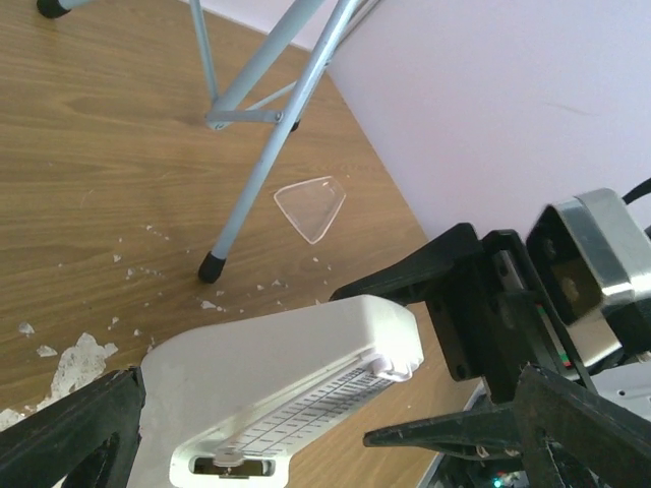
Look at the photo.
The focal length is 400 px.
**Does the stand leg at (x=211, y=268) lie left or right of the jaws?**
Left, no doubt.

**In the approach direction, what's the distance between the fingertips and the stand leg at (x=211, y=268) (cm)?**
23.7 centimeters ahead.

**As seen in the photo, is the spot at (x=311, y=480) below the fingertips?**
Yes.

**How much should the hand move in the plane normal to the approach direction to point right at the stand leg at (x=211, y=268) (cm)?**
The gripper should go 10.0 centimeters to the left and 9.5 centimeters down.

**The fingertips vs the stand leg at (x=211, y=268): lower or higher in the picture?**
The fingertips are lower in the picture.

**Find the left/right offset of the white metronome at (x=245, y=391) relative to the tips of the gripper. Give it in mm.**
That's 39 millimeters to the left.

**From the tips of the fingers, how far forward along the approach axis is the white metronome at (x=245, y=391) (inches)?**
About 3.0 inches.

